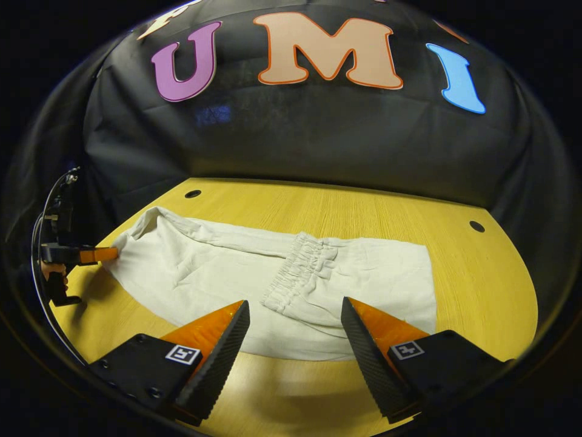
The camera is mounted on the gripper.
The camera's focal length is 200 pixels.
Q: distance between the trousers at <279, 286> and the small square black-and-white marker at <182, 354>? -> Just about 19.0 centimeters.
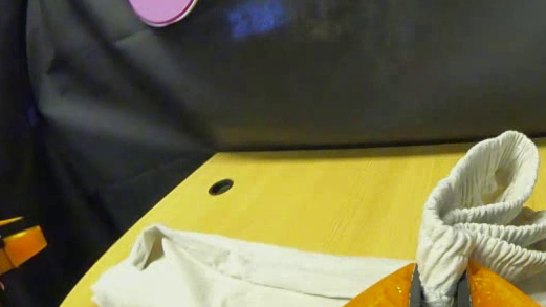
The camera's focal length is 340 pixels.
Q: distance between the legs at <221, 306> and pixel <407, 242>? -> Just about 25.3 centimeters.
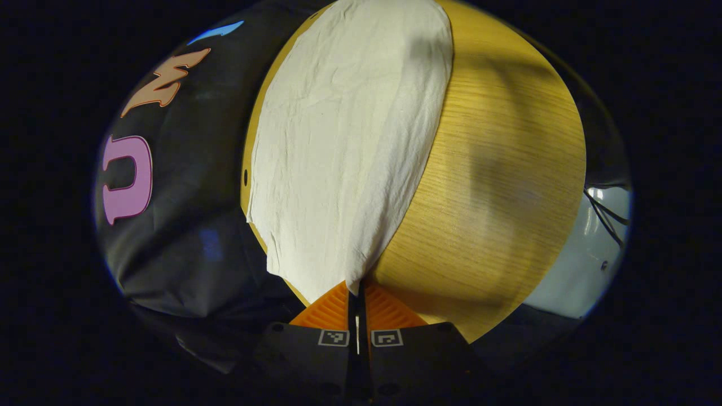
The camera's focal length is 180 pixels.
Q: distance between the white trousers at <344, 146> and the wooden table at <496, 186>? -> Just about 11.3 centimeters.
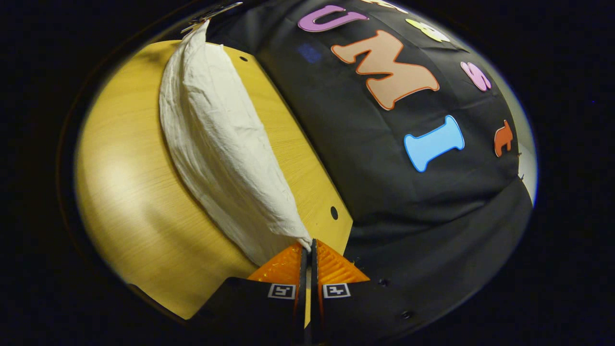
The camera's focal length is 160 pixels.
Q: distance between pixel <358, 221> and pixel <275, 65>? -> Just about 94.9 centimeters.
